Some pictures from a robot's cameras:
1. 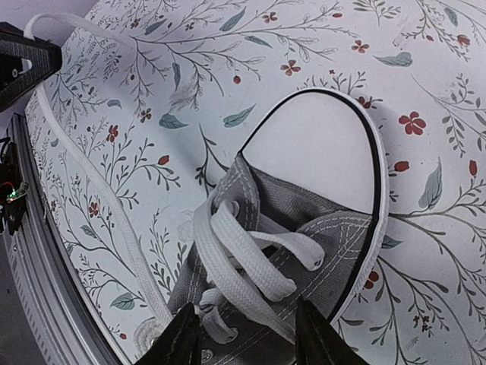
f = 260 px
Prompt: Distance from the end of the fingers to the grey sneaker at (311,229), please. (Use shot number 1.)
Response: 1.7 in.

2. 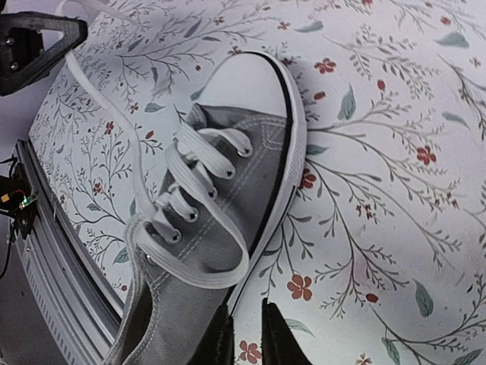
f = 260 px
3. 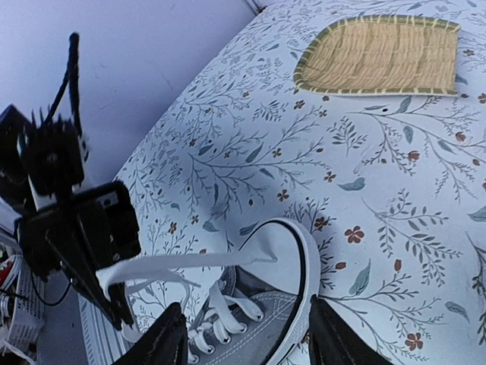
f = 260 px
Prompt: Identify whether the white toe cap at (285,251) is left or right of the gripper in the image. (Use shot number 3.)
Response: Right.

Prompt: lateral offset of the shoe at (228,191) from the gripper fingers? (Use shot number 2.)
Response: Left by 0.4 in.

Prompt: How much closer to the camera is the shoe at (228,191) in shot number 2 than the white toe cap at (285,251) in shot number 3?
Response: 1.8 in.

